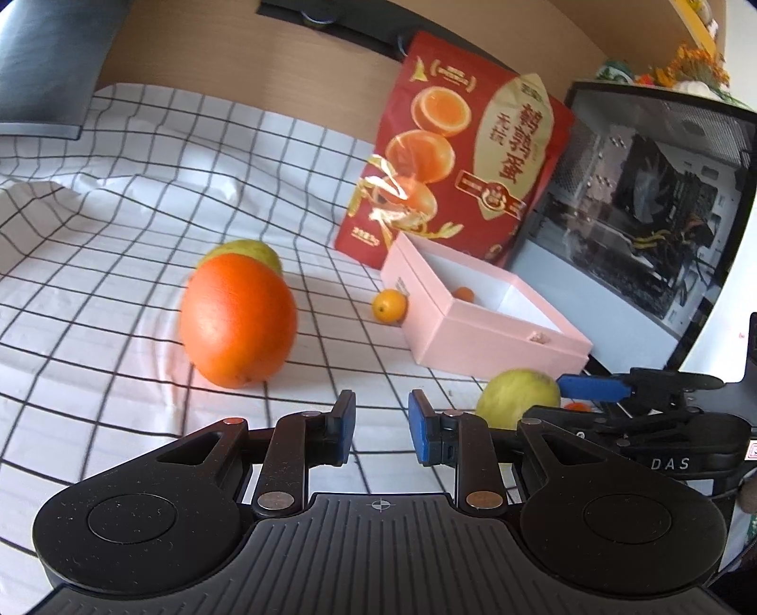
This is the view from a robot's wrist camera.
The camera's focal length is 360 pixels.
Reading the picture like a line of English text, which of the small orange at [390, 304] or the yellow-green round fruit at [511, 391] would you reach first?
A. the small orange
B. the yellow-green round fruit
A. the small orange
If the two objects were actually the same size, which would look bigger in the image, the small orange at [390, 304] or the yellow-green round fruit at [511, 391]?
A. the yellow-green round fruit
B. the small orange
A. the yellow-green round fruit
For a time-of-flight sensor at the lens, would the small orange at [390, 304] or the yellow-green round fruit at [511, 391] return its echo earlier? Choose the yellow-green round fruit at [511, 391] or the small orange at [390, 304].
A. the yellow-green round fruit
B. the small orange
A. the yellow-green round fruit
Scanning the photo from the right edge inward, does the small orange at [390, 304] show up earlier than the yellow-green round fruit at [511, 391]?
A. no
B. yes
A. no
